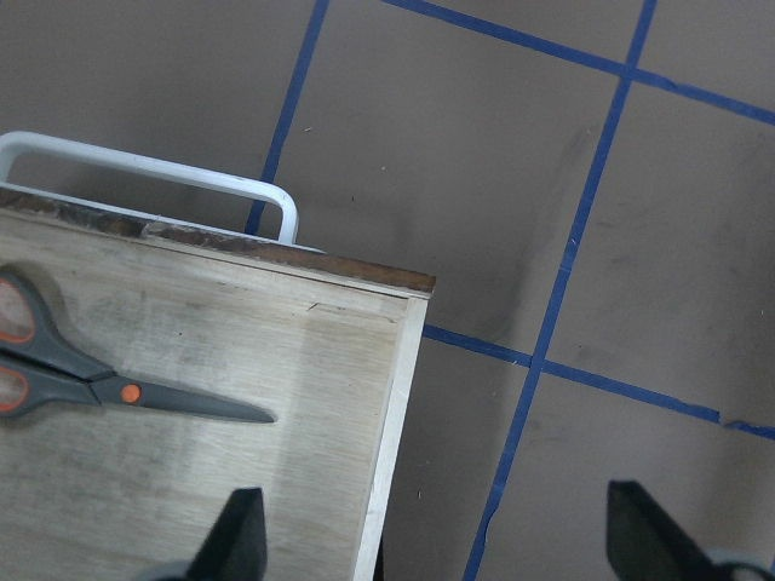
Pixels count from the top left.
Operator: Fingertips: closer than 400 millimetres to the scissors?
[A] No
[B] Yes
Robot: [B]
